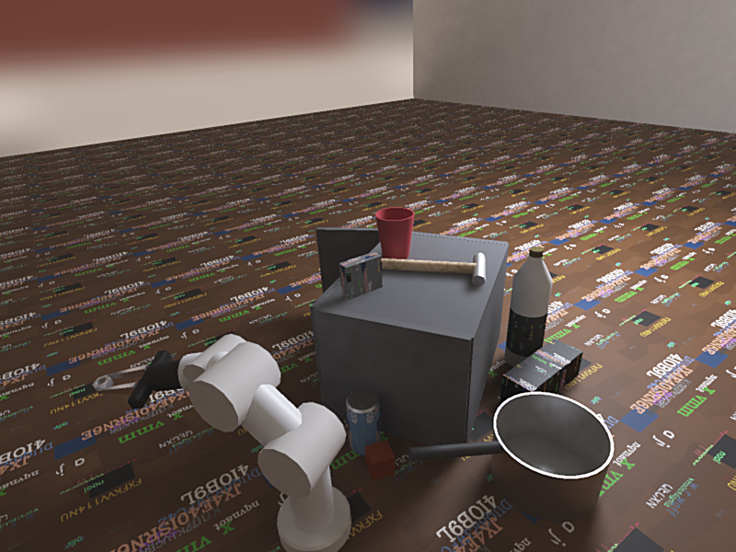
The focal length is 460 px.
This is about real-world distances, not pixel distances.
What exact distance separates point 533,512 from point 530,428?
7.33 inches

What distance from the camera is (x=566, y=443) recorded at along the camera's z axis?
933 millimetres

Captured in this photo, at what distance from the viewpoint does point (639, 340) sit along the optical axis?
1.233 metres

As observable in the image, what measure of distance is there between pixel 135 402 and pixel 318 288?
0.789 meters

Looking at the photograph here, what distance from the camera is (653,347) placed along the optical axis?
1.206m

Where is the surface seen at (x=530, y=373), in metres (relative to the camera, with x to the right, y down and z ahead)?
(0.364, 0.218, 1.032)

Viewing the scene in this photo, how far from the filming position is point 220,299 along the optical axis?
1544mm

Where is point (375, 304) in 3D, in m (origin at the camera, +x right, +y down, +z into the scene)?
(0.016, 0.058, 0.920)

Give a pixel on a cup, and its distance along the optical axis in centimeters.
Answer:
(395, 232), 104.7 centimeters

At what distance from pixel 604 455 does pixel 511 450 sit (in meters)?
0.174

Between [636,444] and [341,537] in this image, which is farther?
[636,444]

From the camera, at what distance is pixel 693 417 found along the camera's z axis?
0.988 m

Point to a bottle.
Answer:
[528, 308]

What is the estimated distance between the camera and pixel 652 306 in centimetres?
137.6

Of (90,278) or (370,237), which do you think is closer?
(370,237)

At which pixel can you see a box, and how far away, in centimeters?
(361, 275), 93.7 centimeters

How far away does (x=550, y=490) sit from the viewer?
29.92 inches

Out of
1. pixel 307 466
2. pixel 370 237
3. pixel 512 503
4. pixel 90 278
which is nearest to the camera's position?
pixel 307 466

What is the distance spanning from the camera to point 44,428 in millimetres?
1053

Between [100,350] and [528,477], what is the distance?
1172 mm
